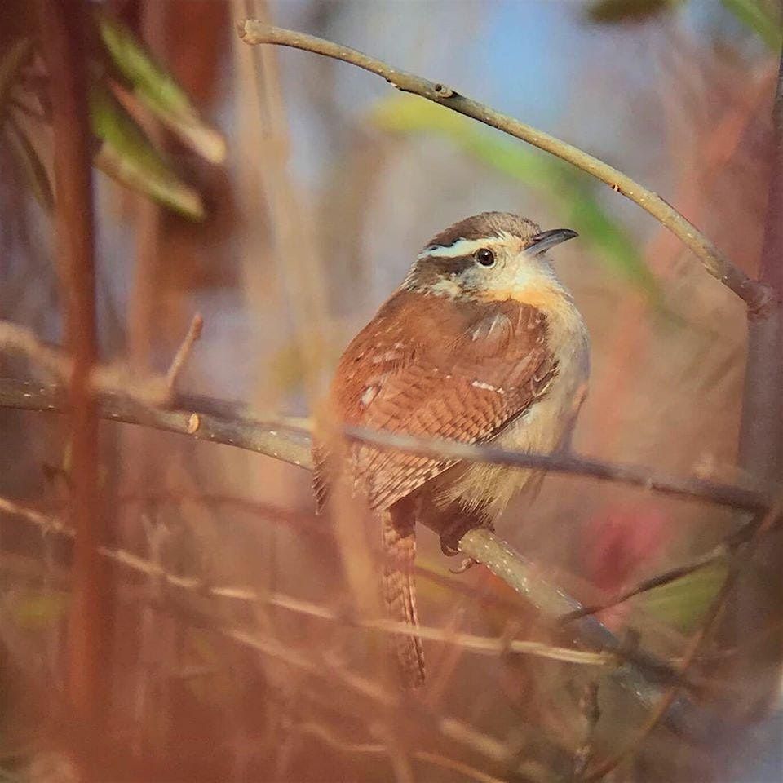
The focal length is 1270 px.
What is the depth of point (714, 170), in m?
0.323
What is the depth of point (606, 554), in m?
0.318
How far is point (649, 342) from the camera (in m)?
0.318
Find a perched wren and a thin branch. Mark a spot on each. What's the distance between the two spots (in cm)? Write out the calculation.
Perched wren: pixel (457, 388), depth ≈ 31.7 cm
Thin branch: pixel (531, 138), depth ≈ 30.8 cm
Gap in the image plane ≈ 6.3 cm
Depth gap = 31.7 - 30.8 = 0.9 cm
Distance = √(gap in the image plane² + depth gap²) = √(6.3² + 0.9²) = 6.4 cm
